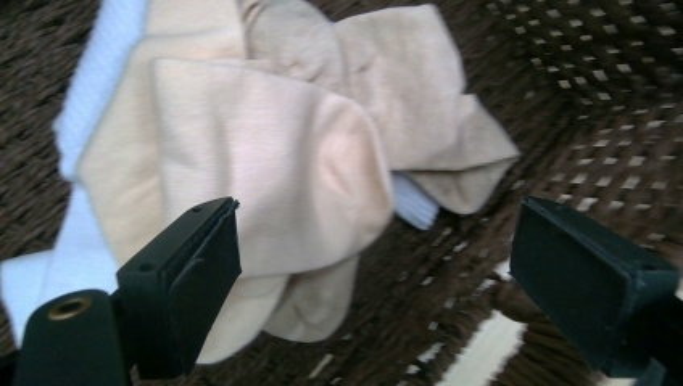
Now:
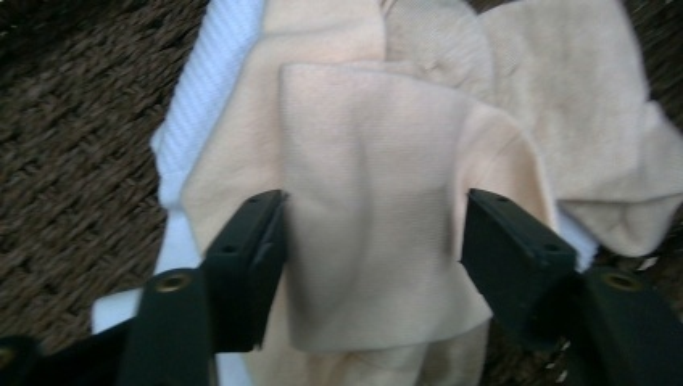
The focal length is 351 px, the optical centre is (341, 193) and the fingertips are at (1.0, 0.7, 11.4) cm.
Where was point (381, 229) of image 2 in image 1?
[240, 187]
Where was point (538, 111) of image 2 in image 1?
[388, 100]
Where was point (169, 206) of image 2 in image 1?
[71, 178]
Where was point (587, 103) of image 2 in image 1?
[419, 94]
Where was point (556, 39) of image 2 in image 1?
[396, 44]
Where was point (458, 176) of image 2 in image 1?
[318, 151]
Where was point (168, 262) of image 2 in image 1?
[71, 228]
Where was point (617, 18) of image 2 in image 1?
[439, 29]
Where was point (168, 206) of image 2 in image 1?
[69, 178]
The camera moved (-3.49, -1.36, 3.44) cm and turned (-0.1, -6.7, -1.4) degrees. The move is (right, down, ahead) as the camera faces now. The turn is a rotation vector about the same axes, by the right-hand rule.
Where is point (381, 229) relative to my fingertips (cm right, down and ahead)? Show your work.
Match in image 1: (240, 187)
Lens distortion: small
Corrected for the turn = (240, 187) rotated by (0.1, 6.7, 1.4) degrees = (283, 185)
Parallax in x = 283 - 381 = -98 px
Pixels from centre = 283 - 341 = -58 px
Depth = (focal length · move right - pixels from centre · move ahead) / parallax = (351 · (-3.49) - (-58) · 3.44) / (-98) = (-1224.99 - (-199.52)) / (-98) = -1025.47 / (-98) = 10.5 cm
Right of the camera = (x - centre x) · depth / focal length = (381 - 341) · 10.5 / 351 = 1.2 cm
Down from the camera = (y - centre y) · depth / focal length = (229 - 193) · 10.5 / 351 = 1.1 cm
Offset = (right, down, depth) - fingertips = (1.2, 1.1, 10.5) - (1.0, 0.7, 11.4) = (0.2, 0.4, -0.9) cm
Is that point where the fingertips would close? yes
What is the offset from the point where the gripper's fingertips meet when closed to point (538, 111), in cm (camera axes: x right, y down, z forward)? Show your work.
Match in image 1: (388, 100)
Lens distortion: small
Corrected for the turn = (388, 100) rotated by (0.1, 6.7, 1.4) degrees = (433, 99)
Parallax in x = 433 - 538 = -105 px
Pixels from centre = 433 - 341 = 92 px
Depth = (focal length · move right - pixels from centre · move ahead) / parallax = (351 · (-3.49) - 92 · 3.44) / (-105) = (-1224.99 - 316.48) / (-105) = -1541.47 / (-105) = 14.7 cm
Right of the camera = (x - centre x) · depth / focal length = (538 - 341) · 14.7 / 351 = 8.3 cm
Down from the camera = (y - centre y) · depth / focal length = (111 - 193) · 14.7 / 351 = -3.4 cm
Offset = (right, down, depth) - fingertips = (8.3, -3.4, 14.7) - (1.0, 0.7, 11.4) = (7.3, -4.1, 3.3) cm
Is that point where the fingertips would close? no
